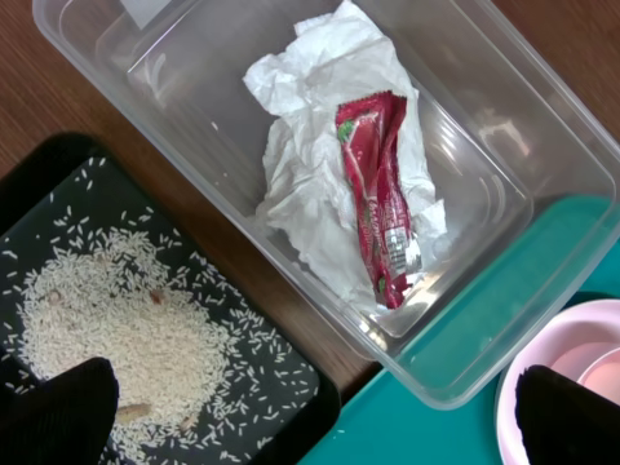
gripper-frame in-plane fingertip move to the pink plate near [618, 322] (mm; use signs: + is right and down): (+248, +145)
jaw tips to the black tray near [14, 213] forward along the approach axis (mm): 202
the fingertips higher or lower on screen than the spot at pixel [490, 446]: higher
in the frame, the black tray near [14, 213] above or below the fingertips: above
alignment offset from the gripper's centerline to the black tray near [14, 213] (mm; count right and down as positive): (-218, +45)
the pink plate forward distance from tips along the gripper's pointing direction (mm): 208
